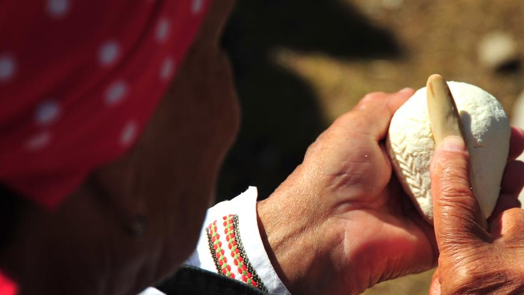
I'm about to grab the white cheese ball. How wide is it?
a. 4.6 centimetres b. 13.9 centimetres c. 8.0 centimetres
Answer: c
